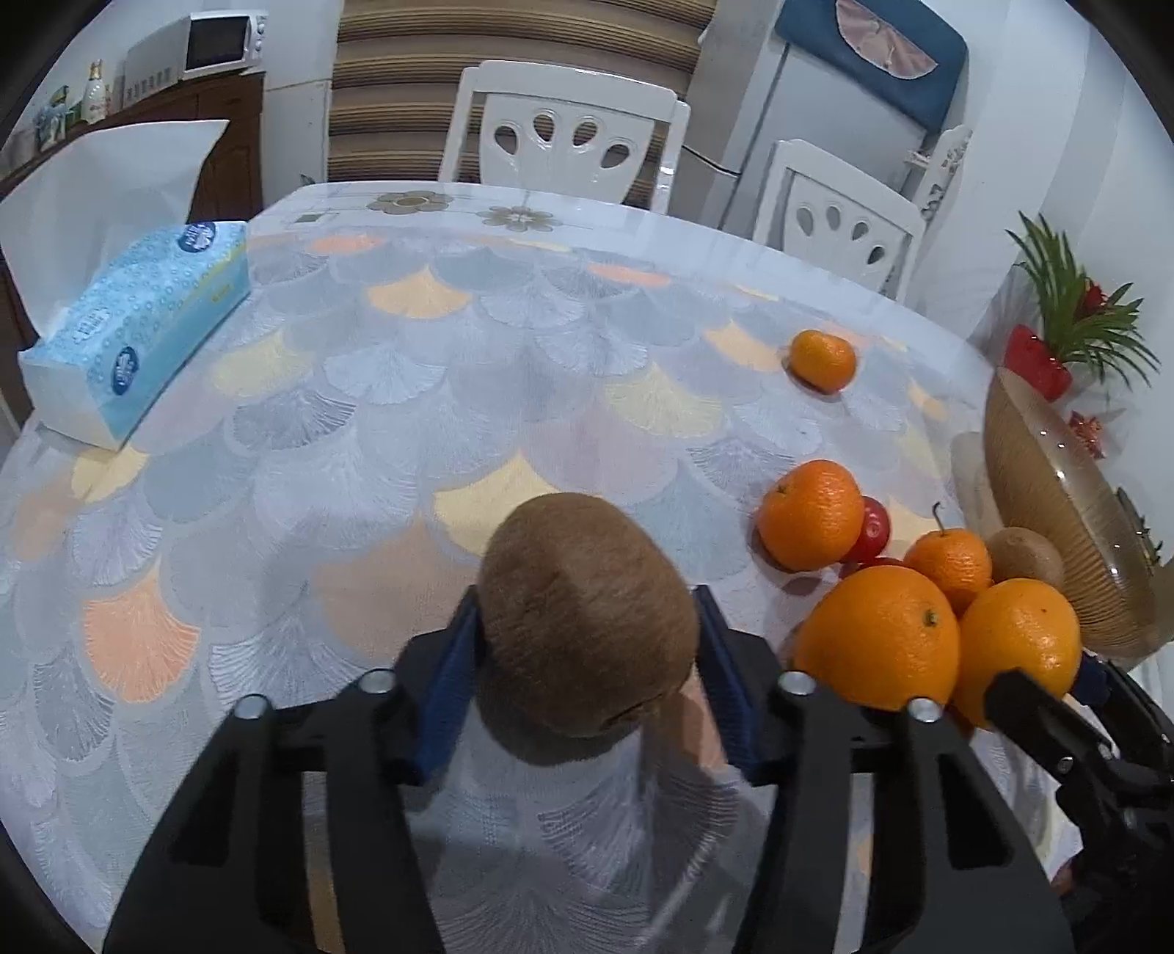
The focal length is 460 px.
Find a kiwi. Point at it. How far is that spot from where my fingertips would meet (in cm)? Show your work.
Where the fingertips would meet: at (586, 602), depth ~ 13.1 cm
Kiwi: at (584, 617), depth ~ 8.2 cm
Forward = object depth - fingertip depth = 8.2 - 13.1 = -4.9 cm
Right of the fingertips ~ 0.0 cm
Down from the fingertips ~ -1.0 cm
Straight-line distance = sqrt(forward**2 + right**2 + down**2) = sqrt((-4.9)**2 + 0.0**2 + (-1.0)**2) = 5.0 cm
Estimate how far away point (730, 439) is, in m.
0.200
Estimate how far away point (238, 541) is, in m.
0.115
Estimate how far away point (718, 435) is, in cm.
20.0
